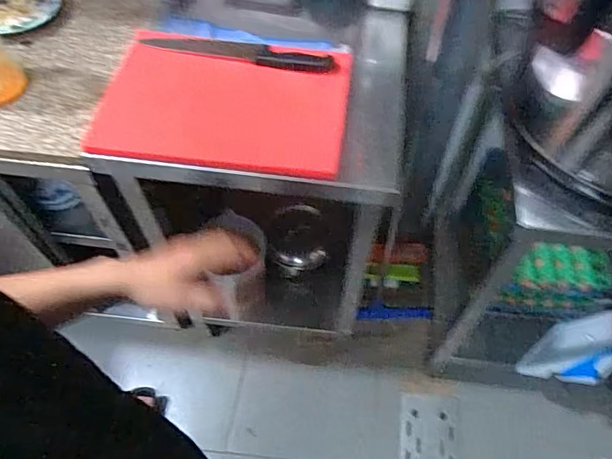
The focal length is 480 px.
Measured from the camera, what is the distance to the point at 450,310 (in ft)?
4.65

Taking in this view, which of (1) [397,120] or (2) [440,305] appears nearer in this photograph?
(1) [397,120]

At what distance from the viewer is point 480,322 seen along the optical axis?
54.34 inches

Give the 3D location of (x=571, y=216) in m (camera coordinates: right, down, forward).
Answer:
(0.420, -0.021, 0.723)

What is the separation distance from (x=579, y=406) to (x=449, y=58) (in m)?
1.07

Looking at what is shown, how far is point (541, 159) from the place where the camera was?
709 mm

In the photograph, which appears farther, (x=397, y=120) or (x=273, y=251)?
(x=273, y=251)

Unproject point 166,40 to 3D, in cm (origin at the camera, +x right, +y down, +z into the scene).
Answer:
(-24.3, -33.3, 86.1)

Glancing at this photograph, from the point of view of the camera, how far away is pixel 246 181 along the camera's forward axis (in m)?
0.74

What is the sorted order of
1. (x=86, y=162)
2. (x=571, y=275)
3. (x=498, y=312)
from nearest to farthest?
(x=86, y=162) < (x=571, y=275) < (x=498, y=312)

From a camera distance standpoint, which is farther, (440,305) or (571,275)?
(440,305)

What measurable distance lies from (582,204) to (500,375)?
0.86 m

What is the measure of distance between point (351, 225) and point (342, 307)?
0.23 m

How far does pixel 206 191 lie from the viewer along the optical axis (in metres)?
1.28

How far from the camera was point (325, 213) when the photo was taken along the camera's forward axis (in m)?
1.33

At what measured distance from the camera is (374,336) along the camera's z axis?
4.817 ft

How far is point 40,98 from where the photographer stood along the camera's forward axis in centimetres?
81.9

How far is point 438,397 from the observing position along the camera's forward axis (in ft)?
4.55

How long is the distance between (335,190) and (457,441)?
0.98 metres

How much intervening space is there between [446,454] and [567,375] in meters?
0.43

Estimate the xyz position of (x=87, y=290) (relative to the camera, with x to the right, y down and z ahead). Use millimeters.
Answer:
(-224, 63, 510)

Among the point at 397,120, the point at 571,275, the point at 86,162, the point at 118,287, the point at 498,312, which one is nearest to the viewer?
the point at 118,287

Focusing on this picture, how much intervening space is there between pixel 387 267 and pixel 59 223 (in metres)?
0.91
